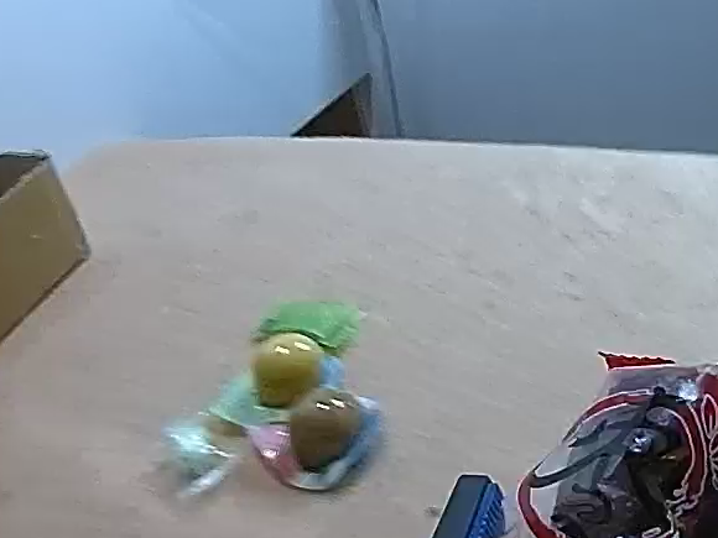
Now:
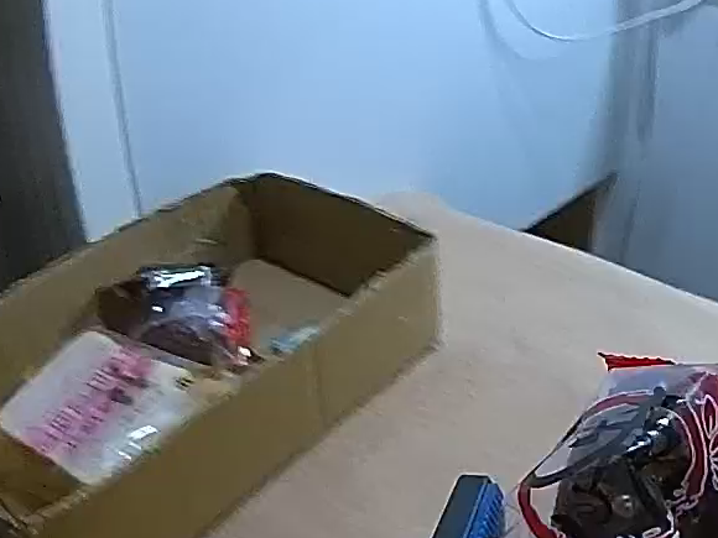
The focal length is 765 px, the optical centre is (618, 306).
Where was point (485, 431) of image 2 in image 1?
[110, 311]
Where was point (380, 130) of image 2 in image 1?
[76, 96]
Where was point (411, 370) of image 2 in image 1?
[64, 282]
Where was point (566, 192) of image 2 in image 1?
[318, 100]
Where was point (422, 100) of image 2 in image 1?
[112, 57]
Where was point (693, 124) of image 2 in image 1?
[419, 2]
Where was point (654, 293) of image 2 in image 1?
[291, 148]
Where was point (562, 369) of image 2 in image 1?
[186, 238]
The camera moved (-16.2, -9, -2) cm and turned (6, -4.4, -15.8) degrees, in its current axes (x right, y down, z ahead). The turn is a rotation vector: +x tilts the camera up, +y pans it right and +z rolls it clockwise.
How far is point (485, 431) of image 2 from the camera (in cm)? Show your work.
Same point in image 1: (110, 311)
Lens distortion: too large to triangulate
Depth ≈ 36.4 cm
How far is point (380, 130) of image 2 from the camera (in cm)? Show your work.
Same point in image 1: (76, 96)
Lens distortion: too large to triangulate
Depth ≈ 56.1 cm
